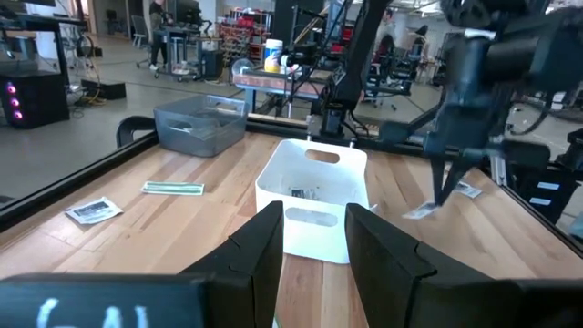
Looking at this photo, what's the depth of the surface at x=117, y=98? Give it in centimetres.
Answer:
395.9 centimetres
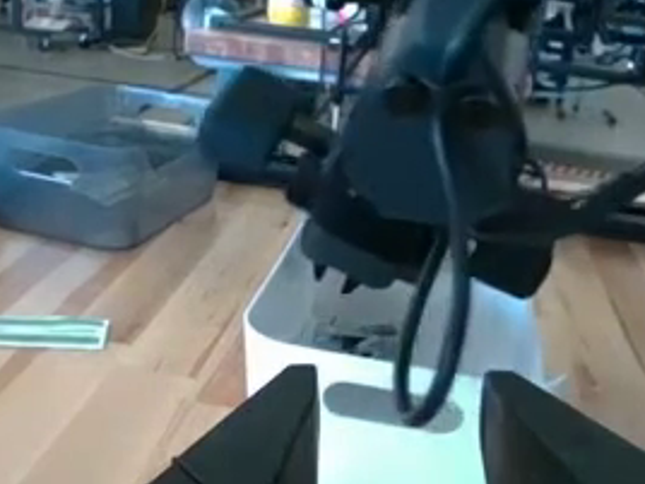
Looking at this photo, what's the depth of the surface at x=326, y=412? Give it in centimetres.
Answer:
32.4 centimetres
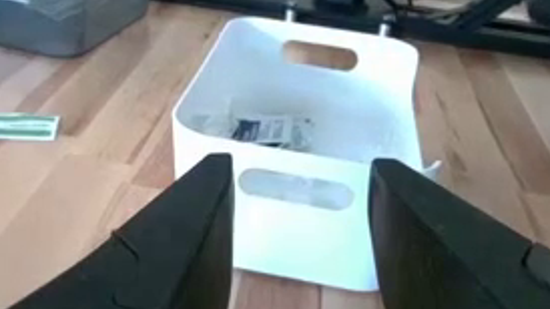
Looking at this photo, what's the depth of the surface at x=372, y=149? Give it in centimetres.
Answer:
48.3 centimetres
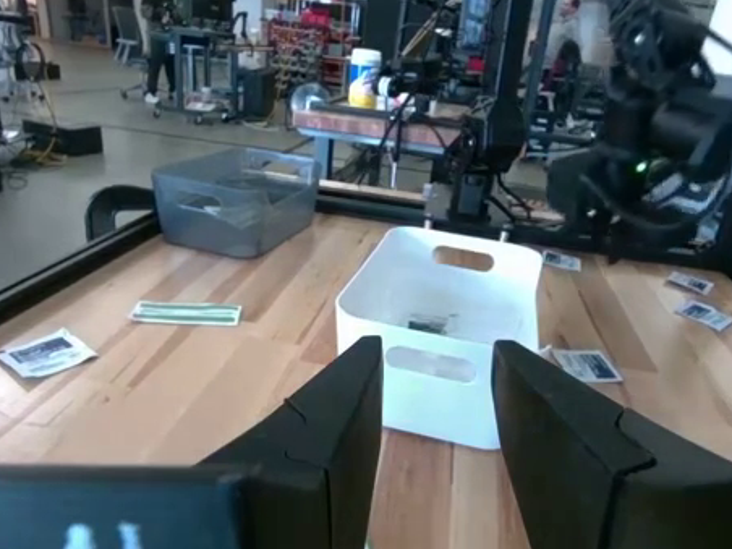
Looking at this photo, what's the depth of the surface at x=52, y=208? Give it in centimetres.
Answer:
319.6 centimetres
